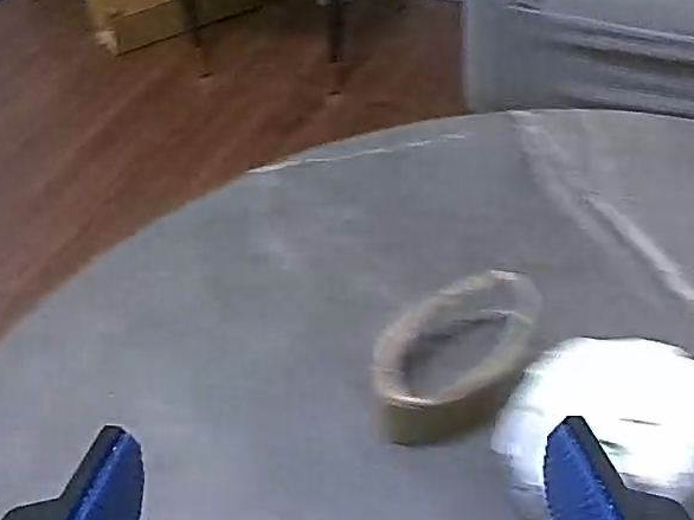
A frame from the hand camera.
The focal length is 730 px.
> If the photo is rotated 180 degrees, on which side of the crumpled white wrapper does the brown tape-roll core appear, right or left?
Right.
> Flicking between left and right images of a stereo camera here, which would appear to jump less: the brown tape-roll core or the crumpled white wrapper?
The brown tape-roll core.
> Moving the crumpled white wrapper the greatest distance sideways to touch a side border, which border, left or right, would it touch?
Left.
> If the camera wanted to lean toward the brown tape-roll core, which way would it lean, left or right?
Right.
